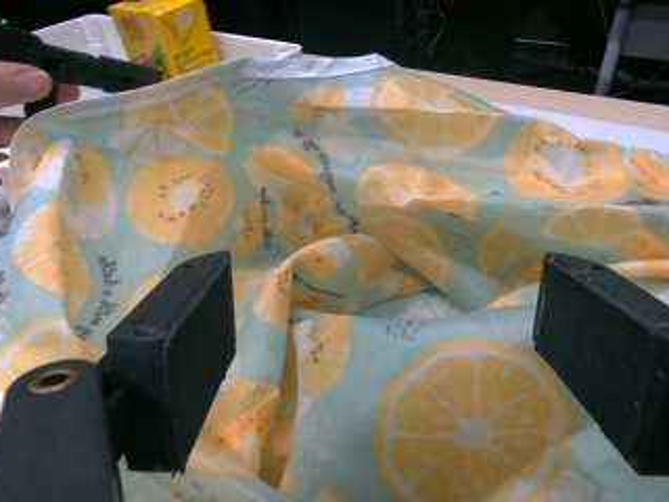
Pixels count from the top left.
**Question:** In this image, which is closer: the spot at x=350, y=241 or the spot at x=28, y=333?
**Answer:** The spot at x=28, y=333.

**Question:** Camera-wise, the spot at x=113, y=72 or the spot at x=281, y=344, which is closer?
**Answer:** The spot at x=281, y=344.

**Question:** Range to the spot at x=318, y=26?
**Answer:** 152.3 cm.

**Question:** what is distance between the spot at x=28, y=333 and the spot at x=318, y=26
**Answer:** 160.4 cm.

**Question:** In this picture, how far from the camera is the spot at x=519, y=109?
**Answer:** 38.0 cm.

**Question:** Find the distance between the spot at x=224, y=341 and the camera.
**Answer:** 9.2 cm.

**Question:** In three-dimensional space, how far apart are the spot at x=519, y=109 and the spot at x=350, y=241?
**Answer:** 26.0 cm.

